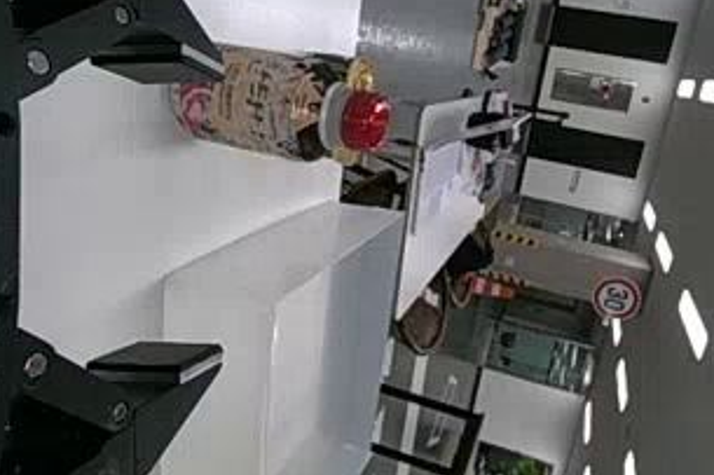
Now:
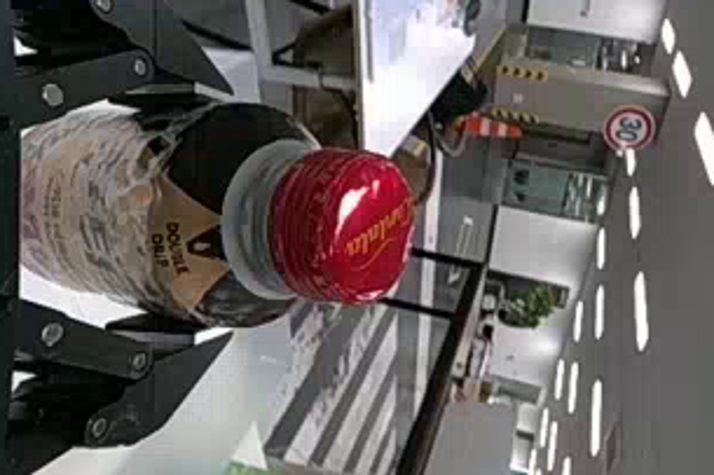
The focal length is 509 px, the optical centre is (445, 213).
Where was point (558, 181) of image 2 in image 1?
[544, 347]
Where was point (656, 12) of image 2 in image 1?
[638, 195]
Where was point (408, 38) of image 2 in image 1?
[441, 202]
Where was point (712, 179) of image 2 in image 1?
[698, 354]
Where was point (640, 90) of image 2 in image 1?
[625, 263]
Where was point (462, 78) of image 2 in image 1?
[472, 238]
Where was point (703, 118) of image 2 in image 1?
[686, 293]
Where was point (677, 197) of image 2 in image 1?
[665, 371]
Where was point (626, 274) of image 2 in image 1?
[614, 453]
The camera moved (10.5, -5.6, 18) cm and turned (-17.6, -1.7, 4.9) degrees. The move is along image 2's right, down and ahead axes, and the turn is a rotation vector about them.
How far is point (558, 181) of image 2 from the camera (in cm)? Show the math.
Match in image 1: (544, 347)
Lens distortion: small
With the camera's turn undone = (544, 347) rotated by (17.6, 1.7, -4.9) degrees = (561, 179)
Parallax in x = 561 - 558 = 3 px, too small to triangulate
Estimated depth ≈ 1054.0 cm
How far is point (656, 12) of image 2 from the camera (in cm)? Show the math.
Match in image 1: (638, 195)
Lens distortion: small
With the camera's turn undone = (638, 195) rotated by (17.6, 1.7, -4.9) degrees = (660, 11)
Parallax in x = 660 - 656 = 4 px, too small to triangulate
Estimated depth ≈ 850.8 cm
